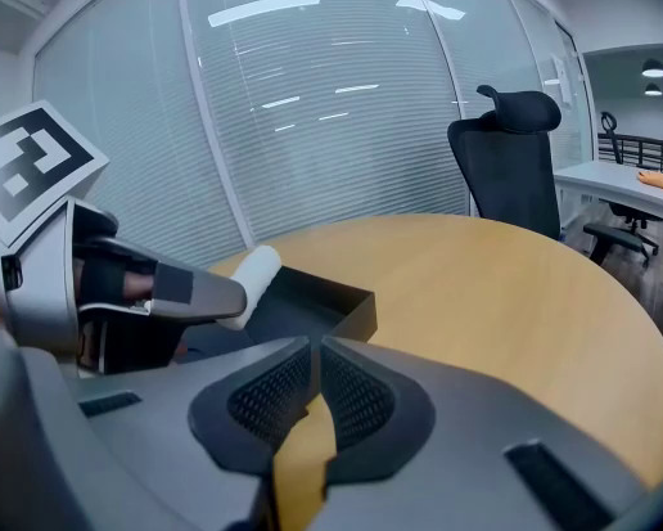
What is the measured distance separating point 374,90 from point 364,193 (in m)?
0.422

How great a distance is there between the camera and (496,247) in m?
0.309

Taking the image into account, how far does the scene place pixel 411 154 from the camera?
720mm

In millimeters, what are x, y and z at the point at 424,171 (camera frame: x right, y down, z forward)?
(419, -405, 762)

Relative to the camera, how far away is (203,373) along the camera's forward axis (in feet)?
0.201

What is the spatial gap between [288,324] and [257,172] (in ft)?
1.922

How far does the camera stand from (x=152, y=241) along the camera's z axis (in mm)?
623

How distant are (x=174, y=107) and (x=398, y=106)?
0.884m

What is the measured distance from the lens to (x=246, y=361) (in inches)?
2.98

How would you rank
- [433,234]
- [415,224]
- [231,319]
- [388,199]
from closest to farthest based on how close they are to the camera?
[231,319]
[433,234]
[415,224]
[388,199]

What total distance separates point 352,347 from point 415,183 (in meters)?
0.866

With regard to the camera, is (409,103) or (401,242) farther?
(409,103)

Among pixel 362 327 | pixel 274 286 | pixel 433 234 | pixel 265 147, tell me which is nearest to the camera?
pixel 362 327

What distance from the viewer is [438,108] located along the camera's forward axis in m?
0.652

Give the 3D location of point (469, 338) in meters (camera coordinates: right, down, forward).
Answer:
(0.149, 0.081, 0.185)

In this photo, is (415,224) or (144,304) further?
(415,224)

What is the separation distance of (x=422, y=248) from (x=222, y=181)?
0.672 meters

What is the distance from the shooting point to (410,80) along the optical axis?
0.580 meters

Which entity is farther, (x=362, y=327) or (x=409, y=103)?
(x=409, y=103)

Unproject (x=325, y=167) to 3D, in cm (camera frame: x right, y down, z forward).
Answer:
(-1.8, -36.7, 67.5)

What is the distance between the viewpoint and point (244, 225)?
26.94 inches

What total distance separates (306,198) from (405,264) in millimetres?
495

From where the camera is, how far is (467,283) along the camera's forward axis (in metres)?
0.259
